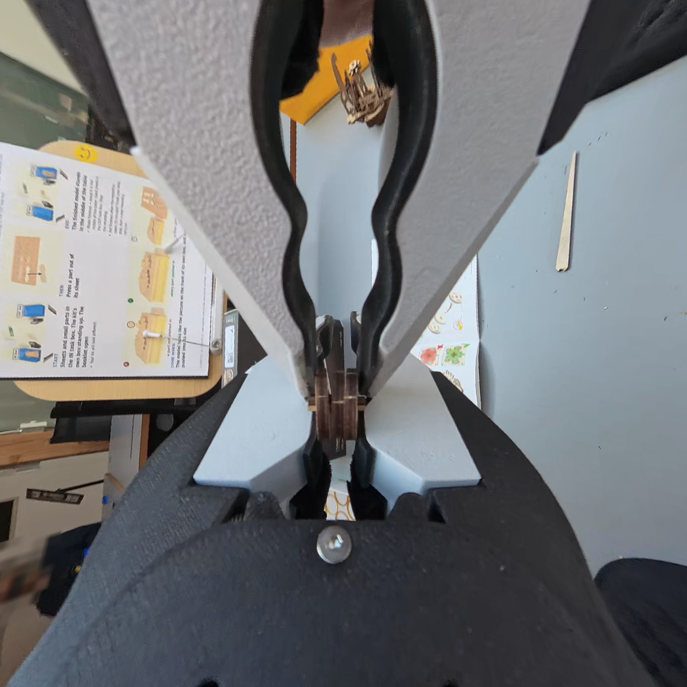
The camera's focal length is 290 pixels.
Operator: quick q: the clipboard at (104,260) farther from cam than the grey table at (594,371)? Return a boolean.
Robot: true
Operator: what's the real distance the grey table at (594,371) to the partly built wooden model at (362,96)
Answer in a sentence.
Robot: Measured in 3D, the distance from the grey table at (594,371) to the partly built wooden model at (362,96) is 0.415 m.
Operator: Could you estimate how far the partly built wooden model at (362,96) is from the camera? Answer in a sentence.
Robot: The depth of the partly built wooden model at (362,96) is 0.377 m.
Operator: Tell me the distance between the camera and the thin wooden stick at (568,212). Answer in a sentence.
Robot: The thin wooden stick at (568,212) sits 0.254 m from the camera.
Operator: Estimate how far the clipboard at (104,260) lies from the thin wooden stick at (568,212) in the physical scene. Answer in a sentence.
Robot: The distance from the thin wooden stick at (568,212) to the clipboard at (104,260) is 0.533 m.
Operator: Depth of the spot at pixel (276,422) from the viewer? Answer in a sentence.
Robot: The scene depth at the spot at pixel (276,422) is 0.078 m.
